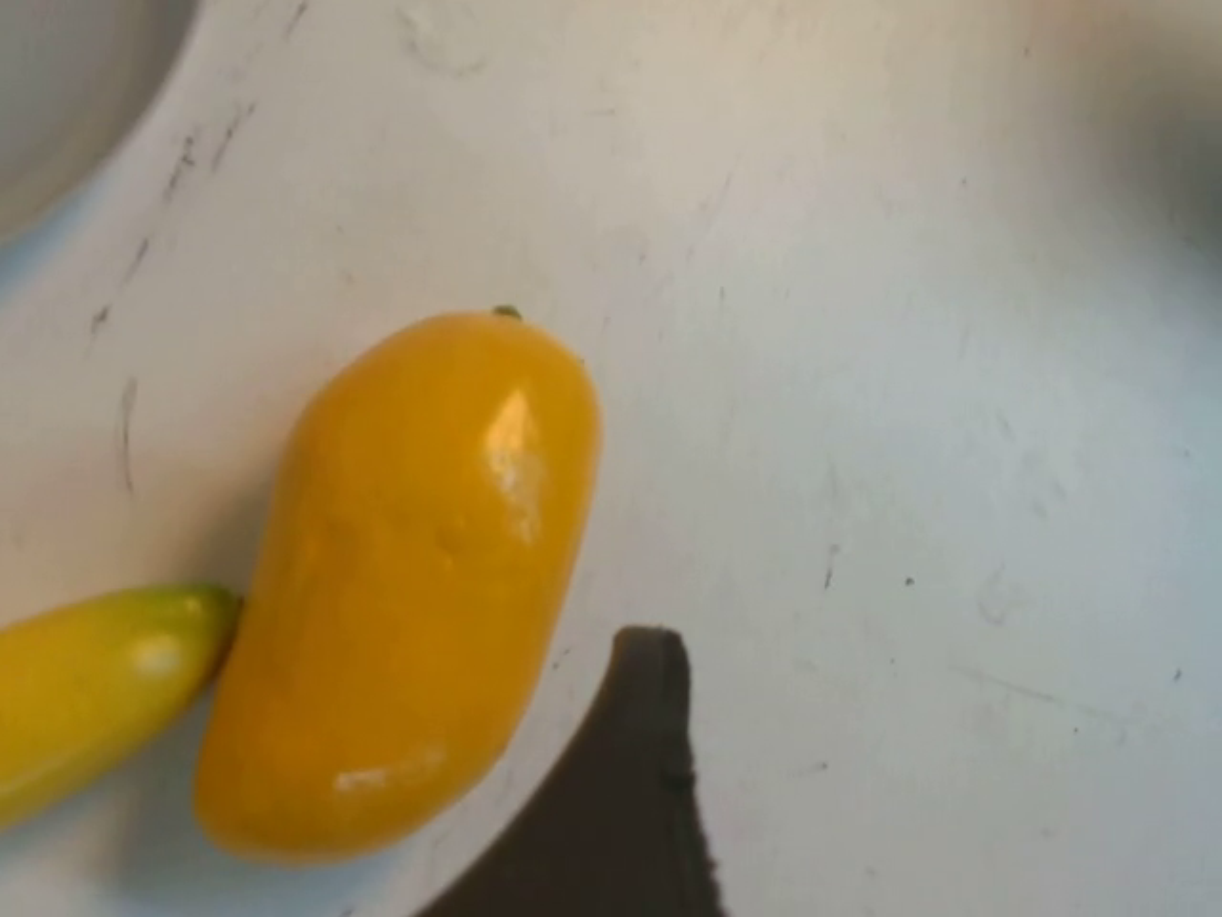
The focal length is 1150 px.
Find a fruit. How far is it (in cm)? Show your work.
Location: (430, 505)
Endpoints: (328, 861), (485, 314)
Apparent span = √((485 − 328)² + (861 − 314)²) = 569 px
Real span ≈ 11.1 cm
Distance = focal length × real span ÷ apparent span = 1150 × 11.1 ÷ 569 = 22.4 cm
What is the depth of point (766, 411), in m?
0.314
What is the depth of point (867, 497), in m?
0.320
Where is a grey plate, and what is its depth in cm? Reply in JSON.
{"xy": [86, 65], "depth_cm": 27.5}
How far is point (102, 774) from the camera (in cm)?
22.5
